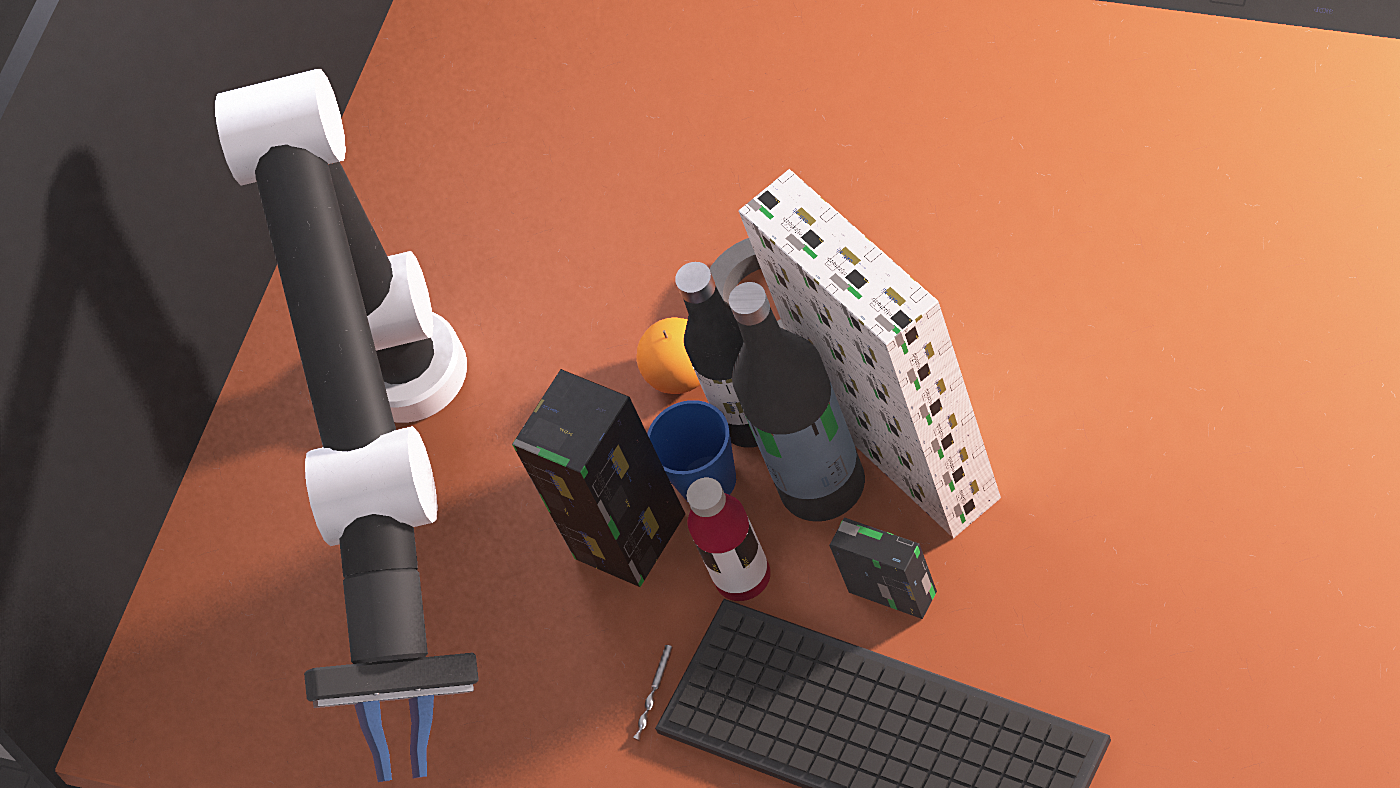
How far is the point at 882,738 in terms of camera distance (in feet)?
9.372

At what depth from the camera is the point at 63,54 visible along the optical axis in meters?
2.865

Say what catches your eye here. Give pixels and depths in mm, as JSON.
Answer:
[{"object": "box", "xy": [875, 350], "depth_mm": 2733}]

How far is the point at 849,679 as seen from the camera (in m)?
2.891

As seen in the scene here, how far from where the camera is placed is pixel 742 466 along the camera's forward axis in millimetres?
3041

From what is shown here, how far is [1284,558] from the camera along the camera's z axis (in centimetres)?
287.6

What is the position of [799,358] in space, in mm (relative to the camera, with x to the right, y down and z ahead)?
(81, -29, 2827)

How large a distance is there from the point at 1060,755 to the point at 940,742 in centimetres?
9.9

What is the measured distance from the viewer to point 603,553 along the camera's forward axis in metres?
2.976

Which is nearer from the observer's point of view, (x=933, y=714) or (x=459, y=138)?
(x=933, y=714)

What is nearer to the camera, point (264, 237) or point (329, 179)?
point (329, 179)

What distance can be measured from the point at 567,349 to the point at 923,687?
495 millimetres

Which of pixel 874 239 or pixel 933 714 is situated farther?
pixel 874 239

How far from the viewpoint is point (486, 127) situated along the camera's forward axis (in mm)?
3298

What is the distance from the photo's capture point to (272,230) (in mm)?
2840

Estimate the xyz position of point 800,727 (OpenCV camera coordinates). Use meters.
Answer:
(0.083, 0.275, 2.879)

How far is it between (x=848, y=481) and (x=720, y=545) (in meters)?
0.143

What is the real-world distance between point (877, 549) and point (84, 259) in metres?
0.713
